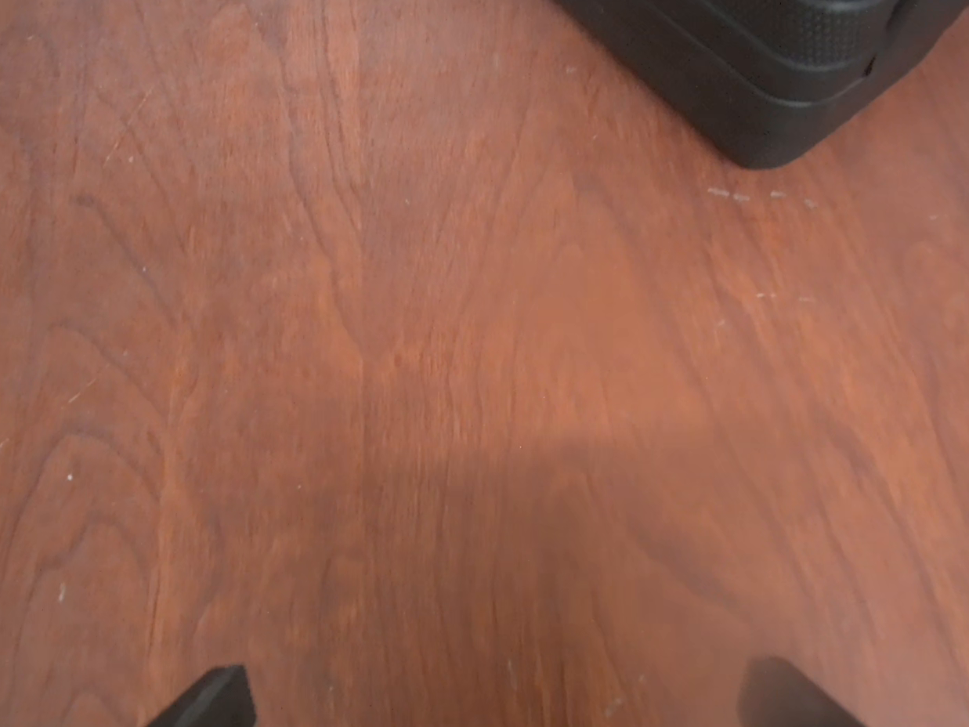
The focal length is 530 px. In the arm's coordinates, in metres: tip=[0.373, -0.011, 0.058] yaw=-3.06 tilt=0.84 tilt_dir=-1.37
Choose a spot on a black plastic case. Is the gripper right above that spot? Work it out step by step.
Black plastic case: at (771, 5)
Going straight down, the gripper lands at: (528, 642)
Error right in the picture ≈ 0.066 m
Error up in the picture ≈ 0.136 m
Picture right, in the arm's axes = (cos(yaw), sin(yaw)) = (cos(-3.06), sin(-3.06)) = (-0.997, -0.082)
Picture up, in the arm's axes = (-sin(yaw), cos(yaw)) = (0.082, -0.997)
Move = error right × picture right + error up × picture up = 0.066 × (-0.997, -0.082) + 0.136 × (0.082, -0.997) = (-0.055, -0.141) m
New position = tip + move = (0.373, -0.011) + (-0.055, -0.141) = (0.318, -0.152) m
Distance to move = √((-0.055)² + (-0.141)²) = 0.151 m
Lined up (within 0.02 m)? 0.151 ≥ 0.02, so no
